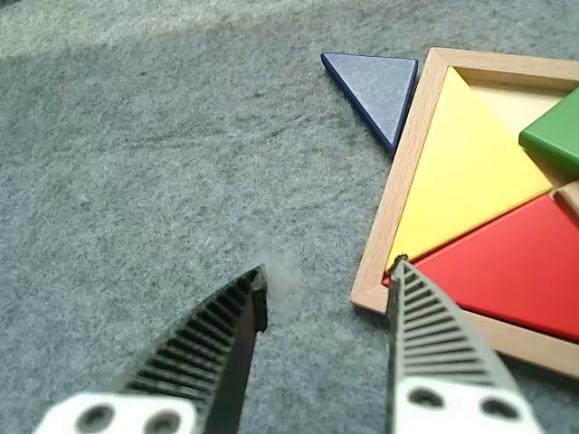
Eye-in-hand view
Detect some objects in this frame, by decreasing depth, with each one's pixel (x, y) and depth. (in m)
1. blue triangle block: [381, 89]; 0.184 m
2. wooden puzzle tray: [517, 90]; 0.173 m
3. yellow triangle block: [470, 172]; 0.158 m
4. green block: [555, 135]; 0.150 m
5. brown wooden block: [567, 196]; 0.146 m
6. red triangle block: [521, 267]; 0.141 m

